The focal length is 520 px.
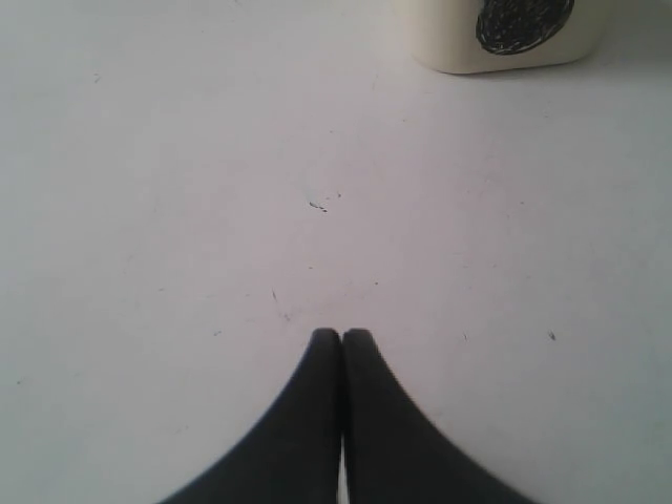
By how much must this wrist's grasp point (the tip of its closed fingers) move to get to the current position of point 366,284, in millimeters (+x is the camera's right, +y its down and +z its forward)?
(17, 0, 178)

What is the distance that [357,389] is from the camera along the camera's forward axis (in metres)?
0.088

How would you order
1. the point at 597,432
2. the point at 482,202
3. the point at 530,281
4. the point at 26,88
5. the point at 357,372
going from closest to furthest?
the point at 357,372 → the point at 597,432 → the point at 530,281 → the point at 482,202 → the point at 26,88

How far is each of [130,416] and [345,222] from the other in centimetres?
16.6

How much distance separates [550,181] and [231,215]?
8.58 inches

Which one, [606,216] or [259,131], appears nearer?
[606,216]

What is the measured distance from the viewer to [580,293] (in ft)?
0.936

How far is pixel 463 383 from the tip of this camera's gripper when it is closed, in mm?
146

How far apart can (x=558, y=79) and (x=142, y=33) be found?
0.403 meters

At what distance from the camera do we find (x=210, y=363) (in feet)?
0.863

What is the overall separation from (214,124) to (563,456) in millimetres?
335

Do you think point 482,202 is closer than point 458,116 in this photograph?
Yes

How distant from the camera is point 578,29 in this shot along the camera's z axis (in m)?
0.431

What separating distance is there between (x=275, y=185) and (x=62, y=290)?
0.149m

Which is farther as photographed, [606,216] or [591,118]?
[591,118]

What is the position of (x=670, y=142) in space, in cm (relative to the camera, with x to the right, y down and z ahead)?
(24.3, -6.3, 37.8)

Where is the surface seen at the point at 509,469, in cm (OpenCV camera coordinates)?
(7.5, 10.2, 22.2)

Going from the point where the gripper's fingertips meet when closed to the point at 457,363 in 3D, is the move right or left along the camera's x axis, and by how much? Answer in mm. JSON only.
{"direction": "right", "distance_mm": 59}

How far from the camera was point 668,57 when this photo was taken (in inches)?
17.87

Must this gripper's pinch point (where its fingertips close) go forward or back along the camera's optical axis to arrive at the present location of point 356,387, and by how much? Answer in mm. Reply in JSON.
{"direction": "back", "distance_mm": 31}

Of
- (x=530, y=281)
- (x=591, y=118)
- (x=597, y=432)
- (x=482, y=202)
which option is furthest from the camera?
(x=591, y=118)

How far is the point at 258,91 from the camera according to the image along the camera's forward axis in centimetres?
45.3

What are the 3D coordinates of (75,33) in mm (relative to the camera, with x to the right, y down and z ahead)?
(-268, -202, 540)

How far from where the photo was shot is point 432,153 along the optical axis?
382 millimetres

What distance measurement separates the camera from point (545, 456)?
0.226 m

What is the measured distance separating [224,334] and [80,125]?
0.259 meters

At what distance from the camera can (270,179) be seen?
0.372 m
